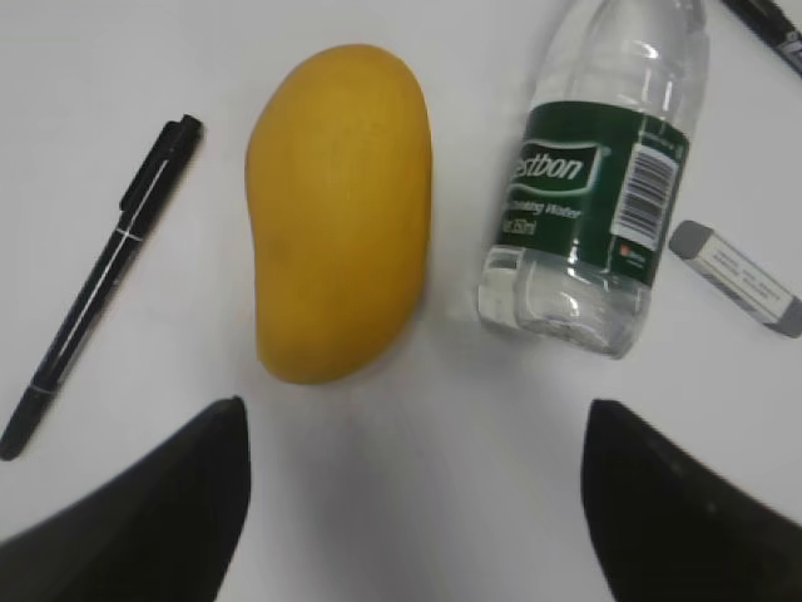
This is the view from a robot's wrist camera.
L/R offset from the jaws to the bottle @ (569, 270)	Right by 5.2 centimetres.
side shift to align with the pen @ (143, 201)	Left by 9.8 centimetres.
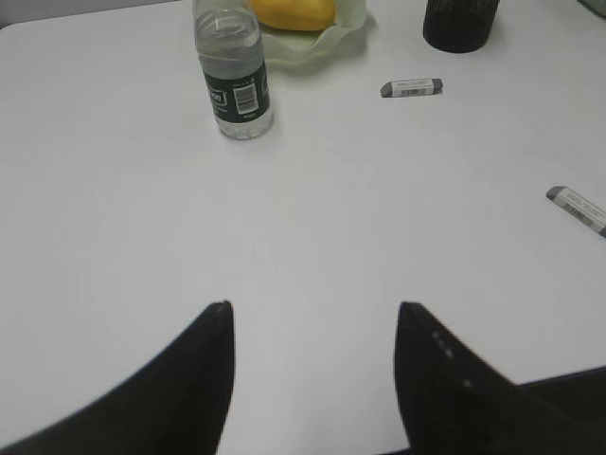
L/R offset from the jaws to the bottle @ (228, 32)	Left by 6.9 centimetres.
